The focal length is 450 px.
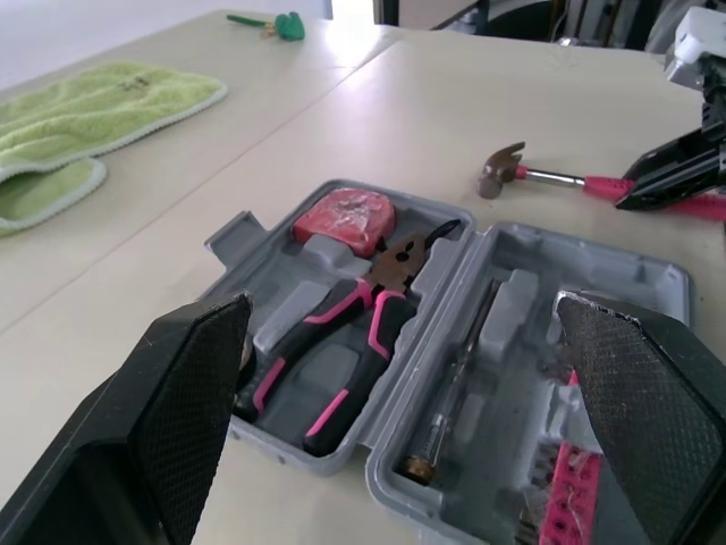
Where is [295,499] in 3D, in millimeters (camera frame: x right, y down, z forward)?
(-28, 98, 187)

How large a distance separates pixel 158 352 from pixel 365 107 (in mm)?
460

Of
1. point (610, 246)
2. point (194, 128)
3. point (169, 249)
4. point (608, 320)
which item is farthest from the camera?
point (194, 128)

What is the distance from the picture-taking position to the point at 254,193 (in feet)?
1.206

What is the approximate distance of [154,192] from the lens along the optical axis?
0.376m

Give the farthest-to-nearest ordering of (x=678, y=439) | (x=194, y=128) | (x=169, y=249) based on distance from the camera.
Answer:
(x=194, y=128) → (x=169, y=249) → (x=678, y=439)

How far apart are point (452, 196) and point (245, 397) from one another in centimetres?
22.2

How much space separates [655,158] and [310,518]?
325 millimetres

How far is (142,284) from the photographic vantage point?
0.953 ft

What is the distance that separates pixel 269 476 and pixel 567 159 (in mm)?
348

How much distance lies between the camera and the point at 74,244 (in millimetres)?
326

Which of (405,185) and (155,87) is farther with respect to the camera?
(155,87)

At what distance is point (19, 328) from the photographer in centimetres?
26.6

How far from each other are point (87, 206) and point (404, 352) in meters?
0.295

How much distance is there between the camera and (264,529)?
0.179m

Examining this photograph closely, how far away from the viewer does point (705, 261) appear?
292 mm

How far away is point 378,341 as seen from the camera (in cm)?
23.2

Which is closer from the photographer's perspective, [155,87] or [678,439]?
[678,439]

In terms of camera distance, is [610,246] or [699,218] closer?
[610,246]

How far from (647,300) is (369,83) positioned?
15.66 inches

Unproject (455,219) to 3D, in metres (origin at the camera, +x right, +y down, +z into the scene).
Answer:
(0.062, -0.031, 0.304)

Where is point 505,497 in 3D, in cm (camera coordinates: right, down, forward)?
(5.8, 9.6, 18.4)

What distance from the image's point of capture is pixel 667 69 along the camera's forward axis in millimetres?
275
